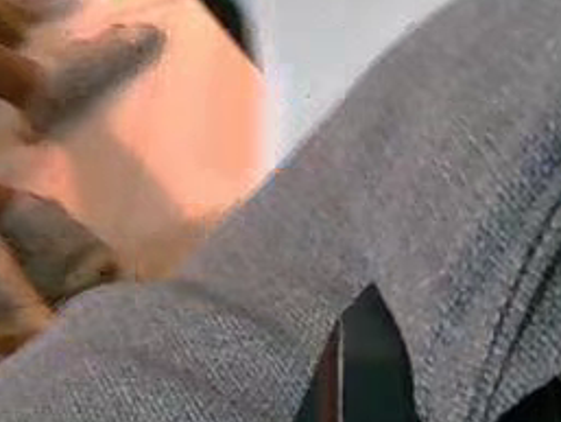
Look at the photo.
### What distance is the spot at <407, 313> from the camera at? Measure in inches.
It's 3.2 in away.

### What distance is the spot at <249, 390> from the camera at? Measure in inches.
It's 4.2 in away.

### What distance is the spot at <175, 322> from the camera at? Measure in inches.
It's 4.8 in away.

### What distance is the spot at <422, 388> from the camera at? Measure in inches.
It's 3.0 in away.

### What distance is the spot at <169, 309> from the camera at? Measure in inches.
It's 4.9 in away.

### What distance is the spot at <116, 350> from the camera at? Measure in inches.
It's 4.6 in away.

